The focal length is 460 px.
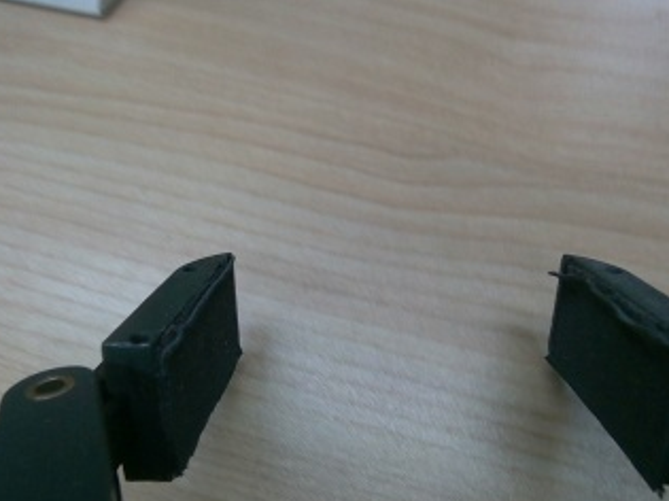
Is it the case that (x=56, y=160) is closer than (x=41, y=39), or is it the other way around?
(x=56, y=160)

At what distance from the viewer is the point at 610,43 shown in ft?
0.510

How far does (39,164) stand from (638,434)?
16.2cm

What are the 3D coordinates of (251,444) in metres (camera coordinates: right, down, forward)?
(-0.018, 0.042, 0.101)

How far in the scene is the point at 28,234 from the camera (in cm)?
13.0

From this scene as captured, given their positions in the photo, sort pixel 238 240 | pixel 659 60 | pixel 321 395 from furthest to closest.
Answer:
pixel 659 60 → pixel 238 240 → pixel 321 395

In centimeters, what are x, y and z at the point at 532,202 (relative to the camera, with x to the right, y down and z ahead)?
(5.6, -1.3, 12.8)

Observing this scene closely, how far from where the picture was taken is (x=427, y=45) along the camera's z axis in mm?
159

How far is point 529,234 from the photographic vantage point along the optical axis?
12.3 cm

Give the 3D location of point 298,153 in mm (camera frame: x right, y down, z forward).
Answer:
(-11, -29, 139)

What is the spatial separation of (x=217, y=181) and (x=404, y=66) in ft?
0.240

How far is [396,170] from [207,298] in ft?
0.250

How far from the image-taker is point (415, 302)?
0.114m

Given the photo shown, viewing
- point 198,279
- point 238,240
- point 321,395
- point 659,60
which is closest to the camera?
point 198,279

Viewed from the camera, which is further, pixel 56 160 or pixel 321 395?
pixel 56 160

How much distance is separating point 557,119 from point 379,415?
105 mm

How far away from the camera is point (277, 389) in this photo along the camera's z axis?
108 millimetres

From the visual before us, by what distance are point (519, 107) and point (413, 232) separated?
0.059 m

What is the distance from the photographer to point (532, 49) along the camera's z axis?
15.5cm

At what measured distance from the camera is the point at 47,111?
0.151 metres

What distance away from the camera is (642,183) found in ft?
0.418

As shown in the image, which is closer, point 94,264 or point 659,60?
point 94,264

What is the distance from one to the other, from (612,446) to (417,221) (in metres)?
0.070
